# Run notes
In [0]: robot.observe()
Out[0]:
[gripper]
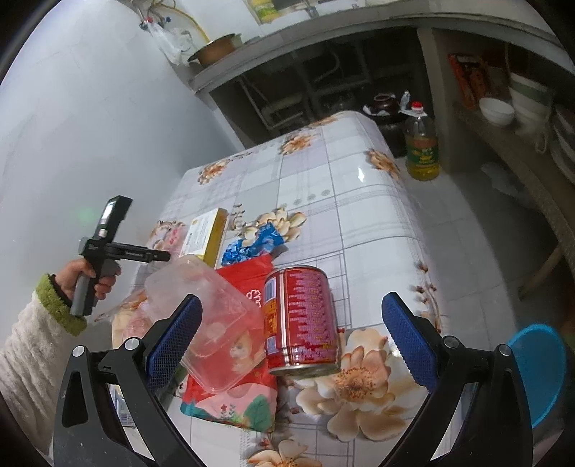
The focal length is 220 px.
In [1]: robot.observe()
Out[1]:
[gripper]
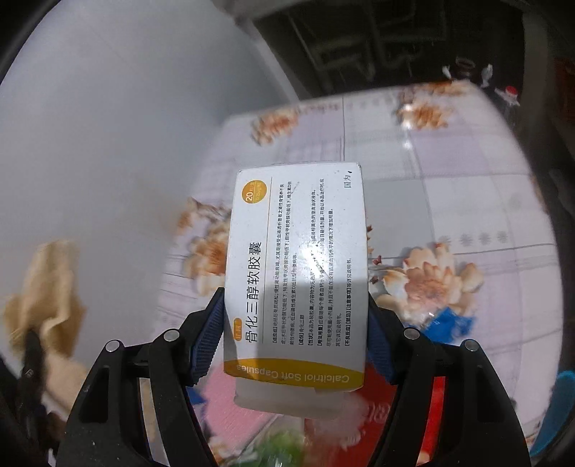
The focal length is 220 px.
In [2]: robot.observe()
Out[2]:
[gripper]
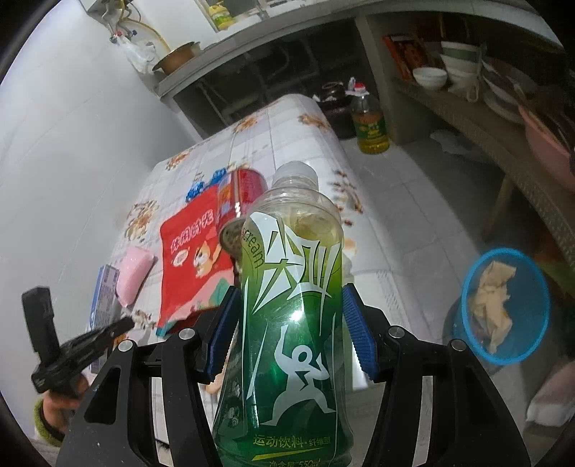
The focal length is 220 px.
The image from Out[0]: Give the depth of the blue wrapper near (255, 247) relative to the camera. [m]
0.279

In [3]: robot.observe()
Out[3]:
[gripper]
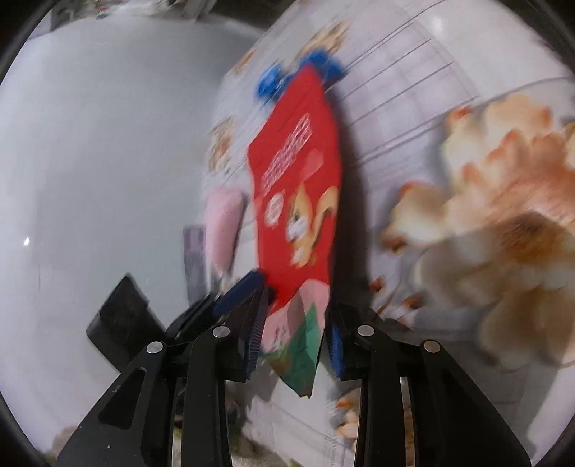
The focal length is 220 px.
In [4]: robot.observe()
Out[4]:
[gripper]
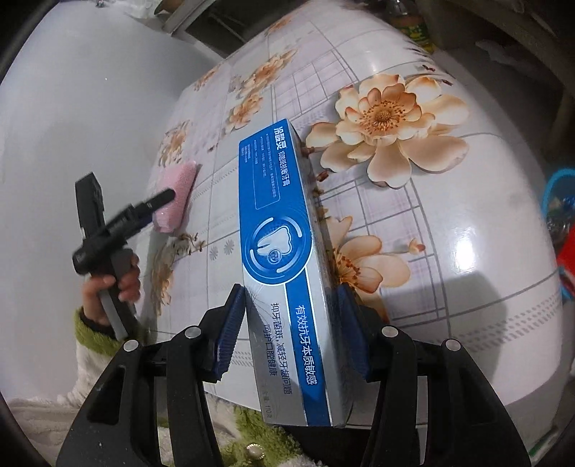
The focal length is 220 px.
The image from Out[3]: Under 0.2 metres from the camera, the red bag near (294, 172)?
yes

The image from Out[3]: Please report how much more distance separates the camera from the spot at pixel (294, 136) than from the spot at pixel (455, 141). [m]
0.080

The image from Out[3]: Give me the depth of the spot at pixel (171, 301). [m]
0.423

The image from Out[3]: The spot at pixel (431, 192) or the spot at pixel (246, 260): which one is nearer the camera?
spot at pixel (431, 192)

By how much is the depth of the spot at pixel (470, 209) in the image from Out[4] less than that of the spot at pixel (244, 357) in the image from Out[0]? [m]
0.132

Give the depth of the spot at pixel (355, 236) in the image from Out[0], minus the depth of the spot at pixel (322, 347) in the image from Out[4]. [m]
0.168

